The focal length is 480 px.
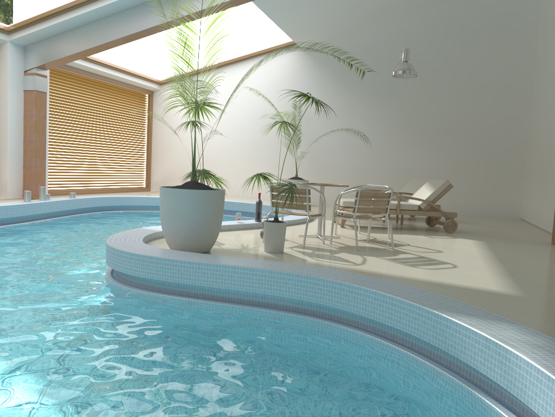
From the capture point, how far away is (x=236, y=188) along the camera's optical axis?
541 inches

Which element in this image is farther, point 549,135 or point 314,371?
point 549,135

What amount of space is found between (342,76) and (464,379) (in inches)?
426

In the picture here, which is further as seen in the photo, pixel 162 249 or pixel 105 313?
pixel 162 249

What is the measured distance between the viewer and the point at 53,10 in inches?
344

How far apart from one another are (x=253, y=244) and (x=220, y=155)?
859 cm

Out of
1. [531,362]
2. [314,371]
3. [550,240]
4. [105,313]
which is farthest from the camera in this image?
[550,240]

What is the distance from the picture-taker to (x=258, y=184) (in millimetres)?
5458

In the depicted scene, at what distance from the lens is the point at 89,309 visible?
366 centimetres

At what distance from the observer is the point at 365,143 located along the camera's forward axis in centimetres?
1251

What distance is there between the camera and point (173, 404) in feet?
7.50

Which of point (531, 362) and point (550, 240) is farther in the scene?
point (550, 240)

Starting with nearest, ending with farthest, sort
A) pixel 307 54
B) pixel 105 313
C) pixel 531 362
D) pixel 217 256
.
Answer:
pixel 531 362 < pixel 105 313 < pixel 217 256 < pixel 307 54

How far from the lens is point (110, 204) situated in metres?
10.7

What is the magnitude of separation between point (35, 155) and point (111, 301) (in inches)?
277

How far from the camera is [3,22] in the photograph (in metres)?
19.3

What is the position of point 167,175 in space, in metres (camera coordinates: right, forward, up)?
(-3.29, 14.42, 0.98)

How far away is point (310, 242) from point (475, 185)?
7.33 metres

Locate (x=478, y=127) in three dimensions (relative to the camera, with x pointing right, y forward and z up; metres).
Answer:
(4.87, 11.64, 1.95)

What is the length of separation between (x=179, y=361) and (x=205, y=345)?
0.30 metres

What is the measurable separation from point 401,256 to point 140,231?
9.85 ft

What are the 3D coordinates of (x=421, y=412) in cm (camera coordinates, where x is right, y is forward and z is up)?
(70, 233, -99)

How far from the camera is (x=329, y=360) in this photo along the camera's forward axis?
292 centimetres
